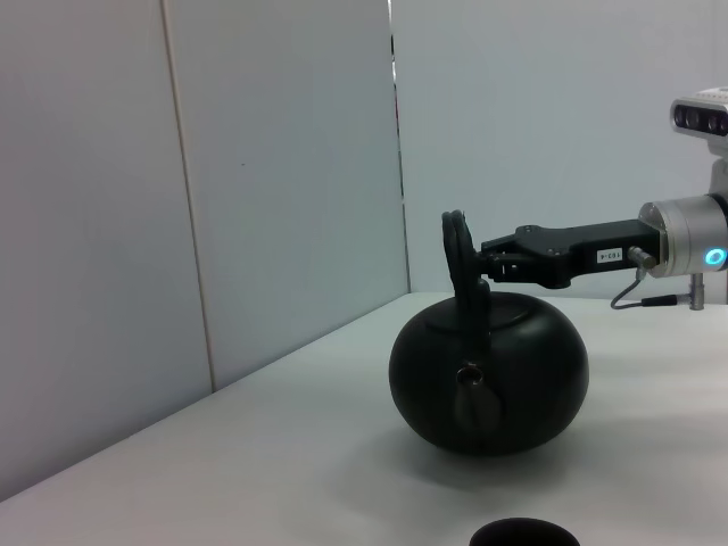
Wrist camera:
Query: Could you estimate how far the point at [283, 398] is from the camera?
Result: Somewhere near 63.4 centimetres.
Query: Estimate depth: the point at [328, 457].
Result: About 50.5 centimetres from the camera.
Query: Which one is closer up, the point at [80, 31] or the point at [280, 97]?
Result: Pretty sure it's the point at [80, 31].
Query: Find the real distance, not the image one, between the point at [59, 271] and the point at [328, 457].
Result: Roughly 24.6 centimetres.
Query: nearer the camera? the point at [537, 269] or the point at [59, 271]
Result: The point at [537, 269] sits closer.
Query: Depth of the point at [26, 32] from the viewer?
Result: Close to 49.8 centimetres.
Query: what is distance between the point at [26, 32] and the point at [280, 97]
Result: I'd say 28.8 centimetres.
